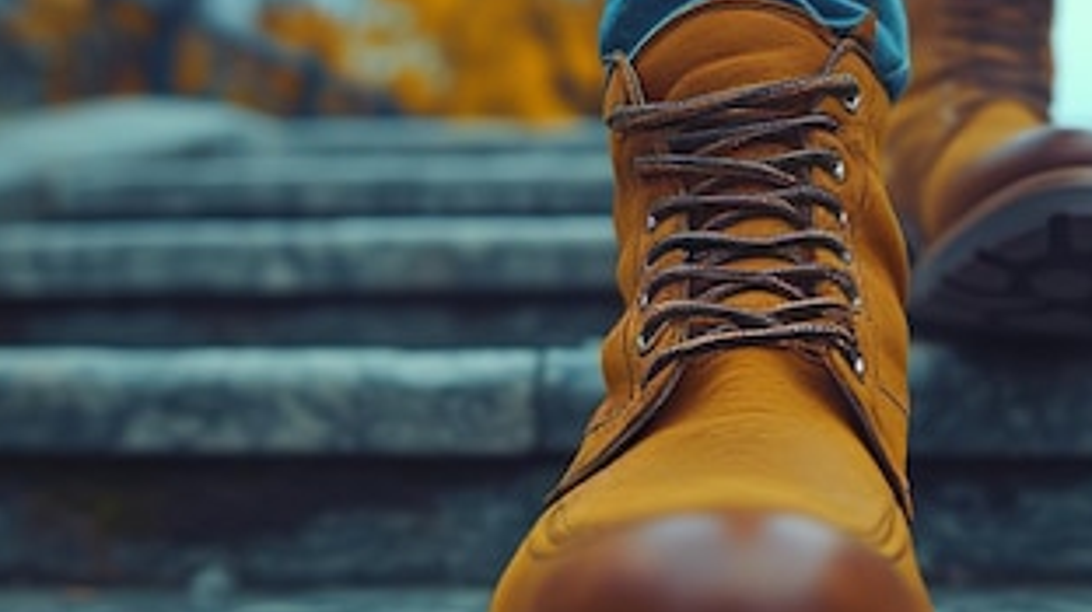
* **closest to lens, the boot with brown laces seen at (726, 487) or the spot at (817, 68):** boot with brown laces seen at (726, 487)
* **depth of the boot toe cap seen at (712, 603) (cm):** 34.8
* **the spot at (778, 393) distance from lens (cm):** 42.5
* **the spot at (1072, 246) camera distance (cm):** 56.0
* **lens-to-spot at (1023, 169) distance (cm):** 56.2
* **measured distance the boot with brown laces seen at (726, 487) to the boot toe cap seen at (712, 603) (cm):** 3.8
